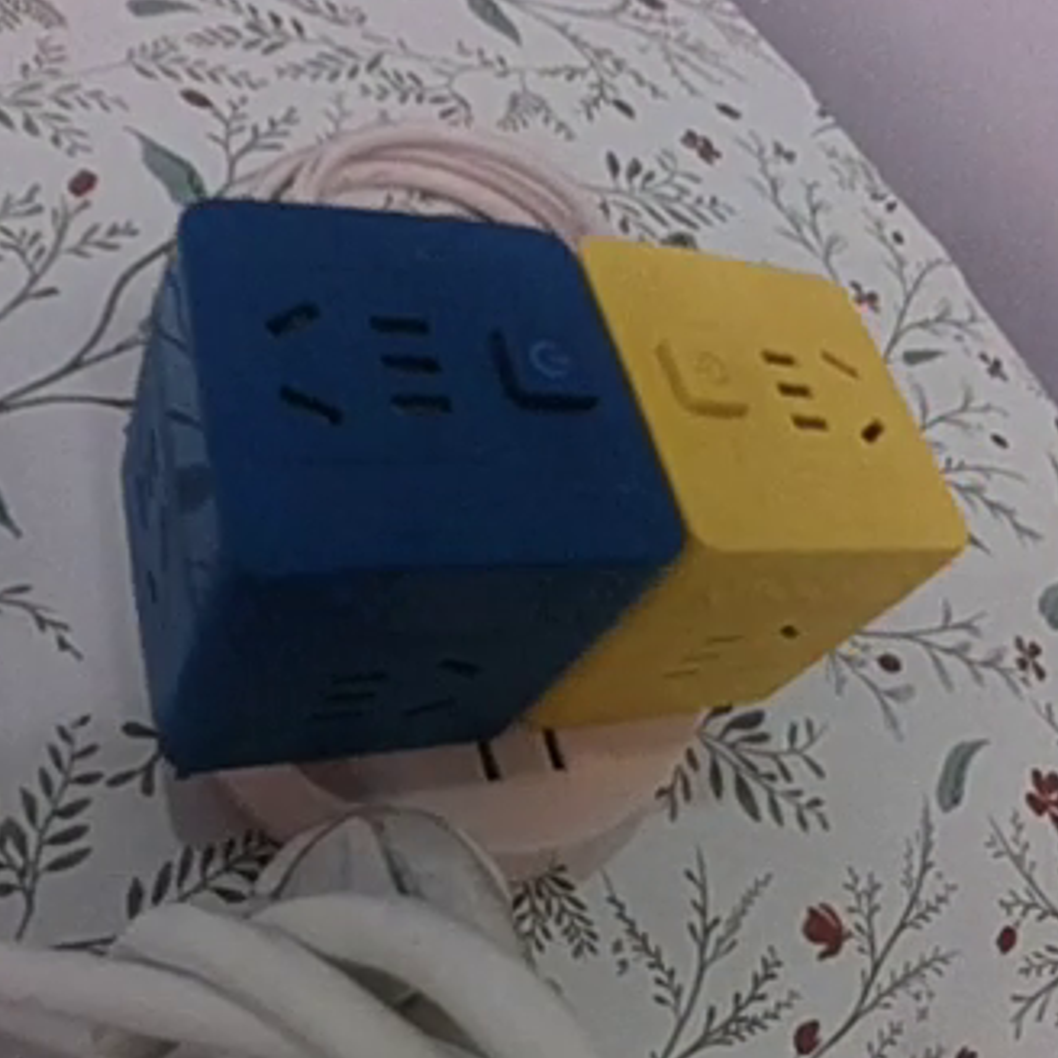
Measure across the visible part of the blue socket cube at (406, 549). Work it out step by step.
True size ≈ 7.8 cm
Endpoints: (369, 213), (428, 742)
Apparent size = sqrt((428 - 369)^2 + (742 - 213)^2) = 532 px
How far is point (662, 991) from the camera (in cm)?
20.8
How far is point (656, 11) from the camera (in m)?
0.405
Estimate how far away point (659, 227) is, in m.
0.324
